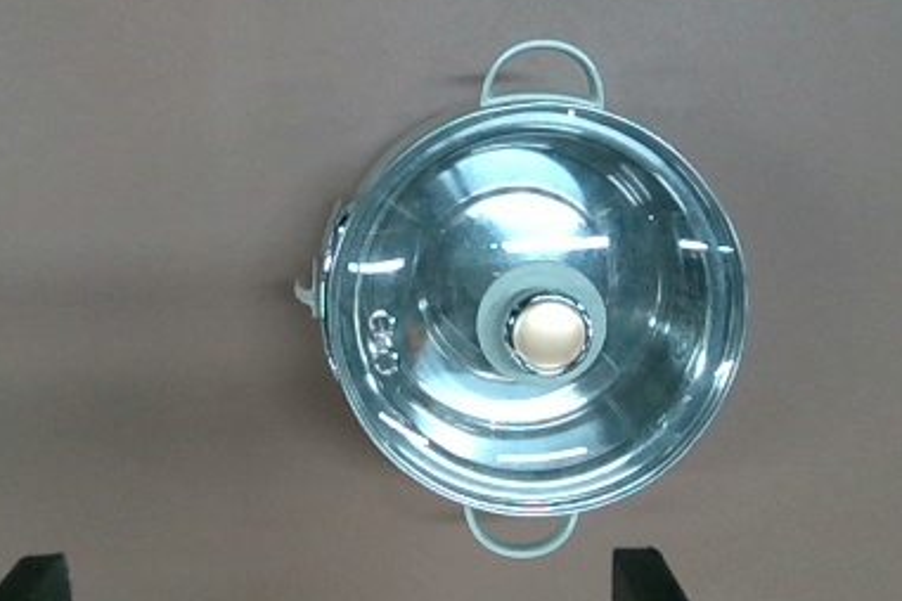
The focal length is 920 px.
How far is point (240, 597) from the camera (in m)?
0.686
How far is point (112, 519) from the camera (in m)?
0.679
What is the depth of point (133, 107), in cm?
64.8
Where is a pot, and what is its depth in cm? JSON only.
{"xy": [526, 294], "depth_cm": 48.6}
